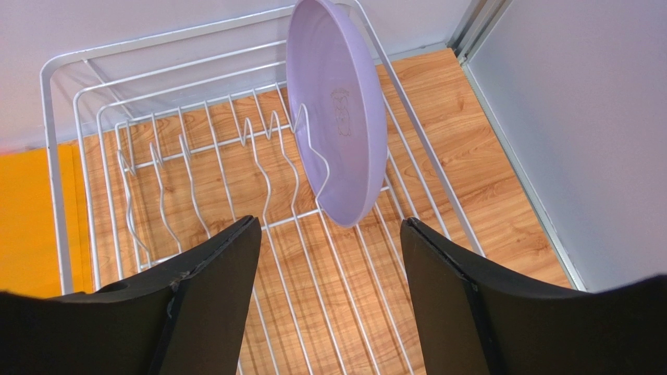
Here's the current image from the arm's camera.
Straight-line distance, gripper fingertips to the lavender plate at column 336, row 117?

The gap is 18.6cm.

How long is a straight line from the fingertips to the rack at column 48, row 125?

It measures 27.4cm.

